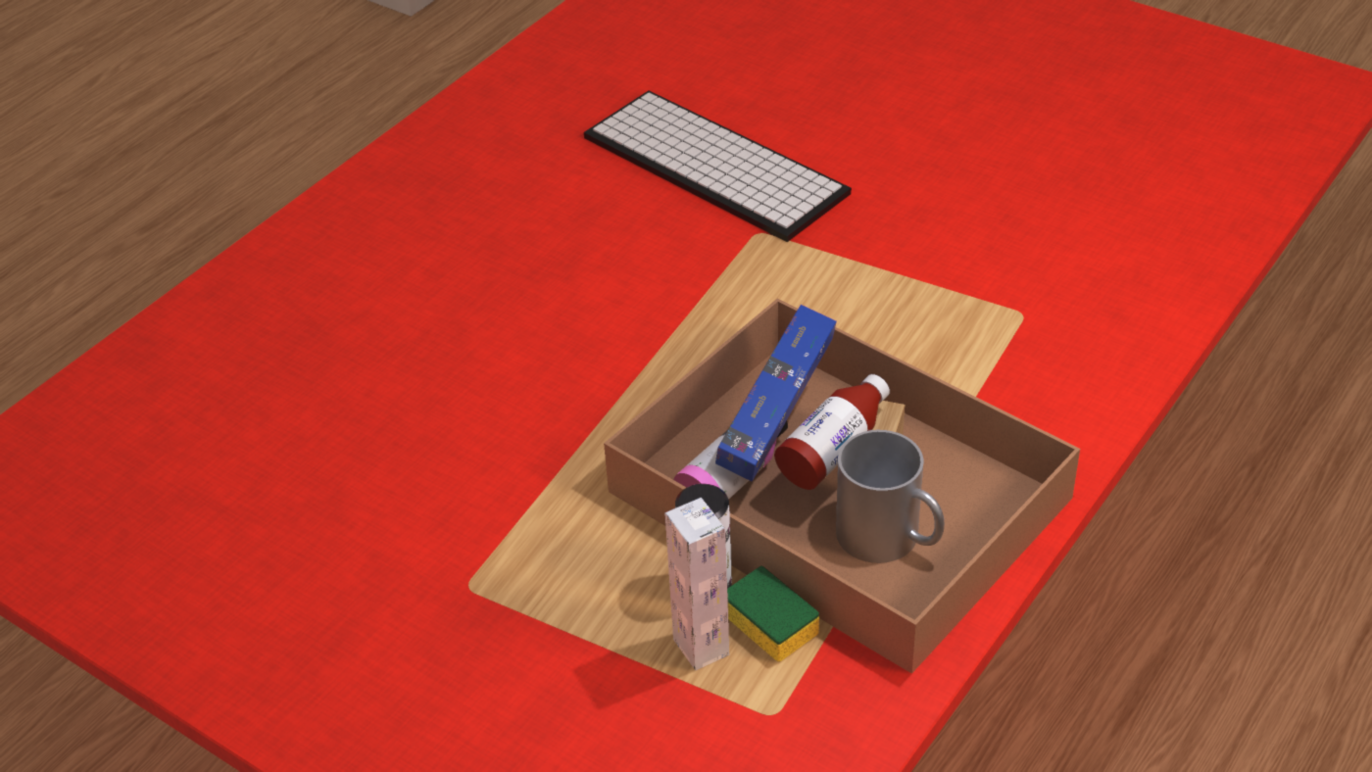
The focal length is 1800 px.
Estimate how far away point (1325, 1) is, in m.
3.98
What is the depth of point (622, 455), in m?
1.90
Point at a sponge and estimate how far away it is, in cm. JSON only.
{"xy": [771, 613], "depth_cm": 178.6}
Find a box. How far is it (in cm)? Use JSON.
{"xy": [775, 393], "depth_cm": 190.5}
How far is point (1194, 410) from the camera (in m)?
3.05
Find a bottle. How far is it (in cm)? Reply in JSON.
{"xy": [829, 432], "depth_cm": 186.9}
